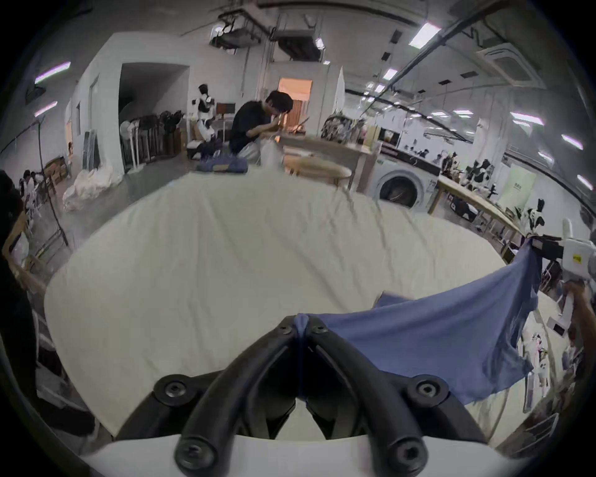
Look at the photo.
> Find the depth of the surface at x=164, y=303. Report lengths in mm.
264 millimetres.
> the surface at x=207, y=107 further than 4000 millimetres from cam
No.
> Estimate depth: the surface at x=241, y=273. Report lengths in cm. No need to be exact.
36 centimetres.
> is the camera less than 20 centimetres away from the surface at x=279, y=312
No.
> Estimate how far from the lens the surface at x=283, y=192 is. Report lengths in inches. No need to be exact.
28 inches.
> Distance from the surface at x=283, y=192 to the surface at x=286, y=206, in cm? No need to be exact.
12 centimetres.
